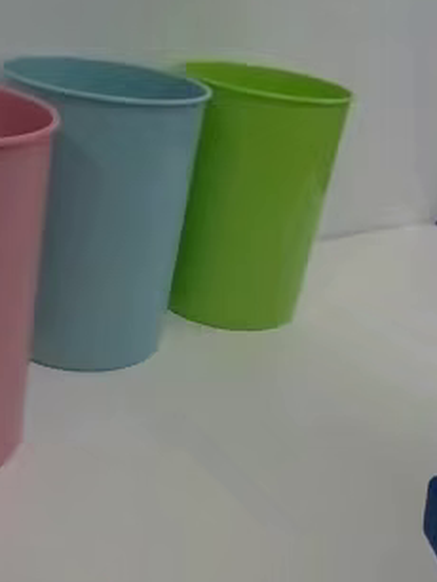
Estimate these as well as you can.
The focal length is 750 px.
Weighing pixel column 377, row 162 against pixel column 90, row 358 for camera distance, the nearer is pixel column 90, row 358.
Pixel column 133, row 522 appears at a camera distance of 45.3 cm.
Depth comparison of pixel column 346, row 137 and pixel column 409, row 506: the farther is pixel column 346, row 137.
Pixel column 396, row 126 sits 97.5 cm from the camera.
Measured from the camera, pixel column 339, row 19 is 82.5 cm away.
